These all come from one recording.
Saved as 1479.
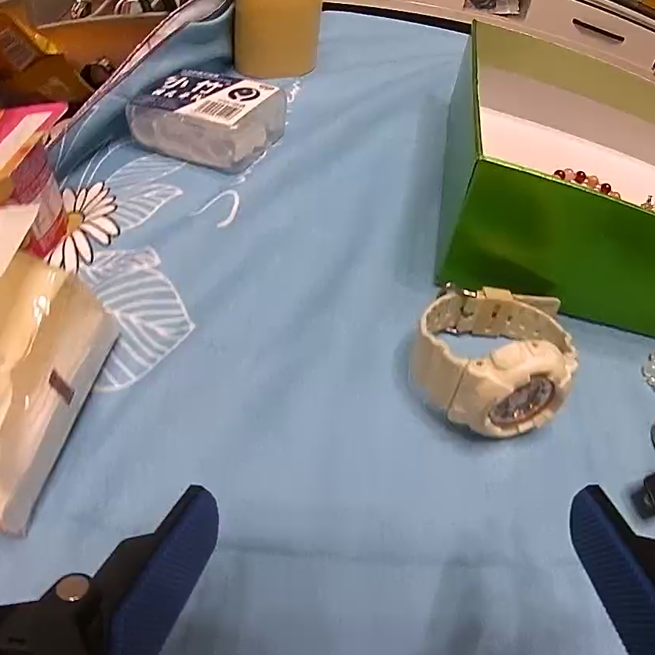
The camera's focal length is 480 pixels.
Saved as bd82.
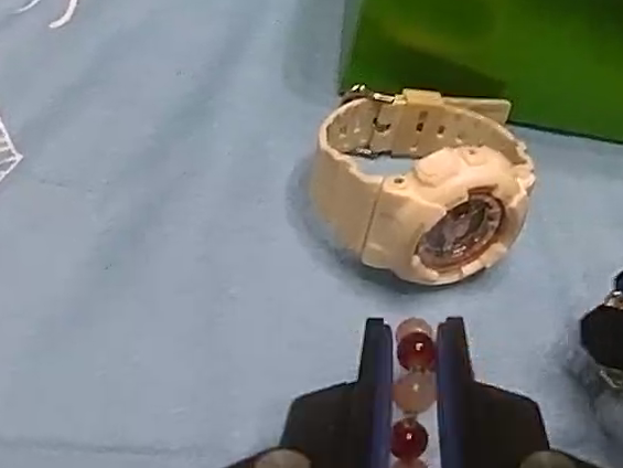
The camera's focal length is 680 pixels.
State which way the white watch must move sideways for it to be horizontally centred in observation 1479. left
